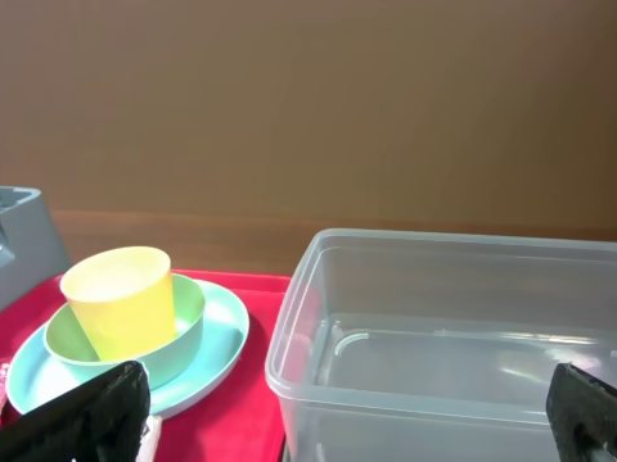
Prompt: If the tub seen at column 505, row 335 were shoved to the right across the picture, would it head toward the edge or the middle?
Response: the edge

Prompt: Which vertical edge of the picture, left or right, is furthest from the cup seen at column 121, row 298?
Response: right

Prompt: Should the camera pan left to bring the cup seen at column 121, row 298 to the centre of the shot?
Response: yes

